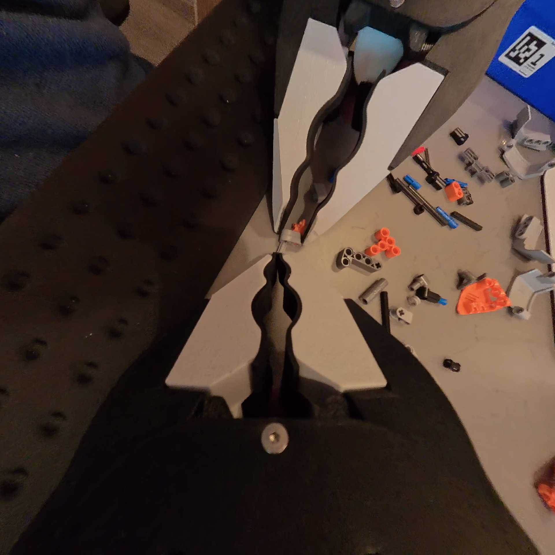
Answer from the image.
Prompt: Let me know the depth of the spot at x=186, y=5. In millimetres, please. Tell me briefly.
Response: 1166 millimetres, roughly.

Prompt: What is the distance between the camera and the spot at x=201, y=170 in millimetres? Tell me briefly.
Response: Roughly 138 millimetres from the viewpoint.

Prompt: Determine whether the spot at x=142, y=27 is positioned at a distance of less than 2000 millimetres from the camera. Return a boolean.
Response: true

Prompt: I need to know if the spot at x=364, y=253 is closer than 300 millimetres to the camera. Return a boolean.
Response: true

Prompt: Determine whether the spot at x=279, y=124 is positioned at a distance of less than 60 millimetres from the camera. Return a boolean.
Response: false

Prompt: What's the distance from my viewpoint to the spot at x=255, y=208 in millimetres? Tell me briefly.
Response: Roughly 157 millimetres.

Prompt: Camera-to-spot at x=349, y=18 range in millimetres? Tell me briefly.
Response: Around 102 millimetres.

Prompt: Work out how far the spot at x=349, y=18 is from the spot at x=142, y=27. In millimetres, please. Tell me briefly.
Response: That's roughly 1571 millimetres.

